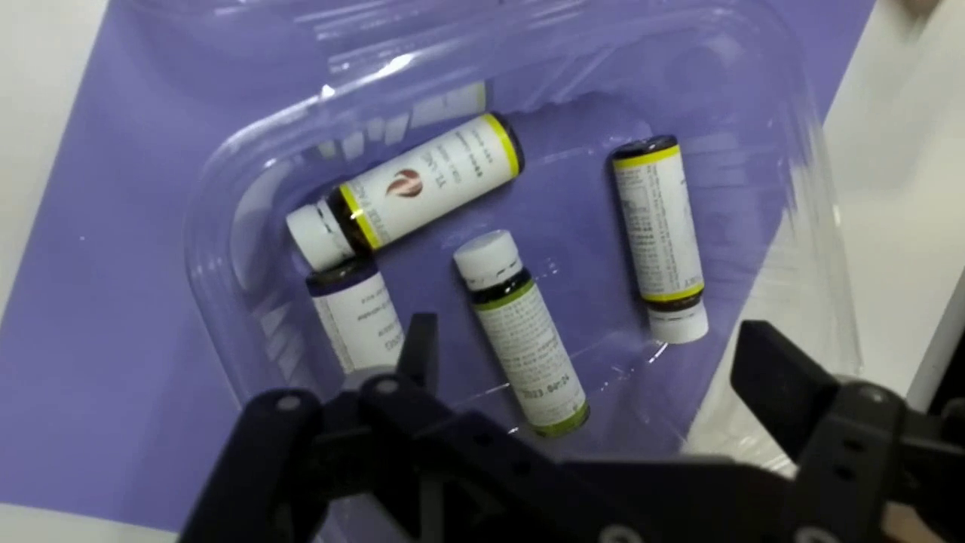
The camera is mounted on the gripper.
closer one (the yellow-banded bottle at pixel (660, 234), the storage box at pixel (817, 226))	the yellow-banded bottle
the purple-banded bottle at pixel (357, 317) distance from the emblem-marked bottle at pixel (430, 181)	5.1 cm
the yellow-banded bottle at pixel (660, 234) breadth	2.4 cm
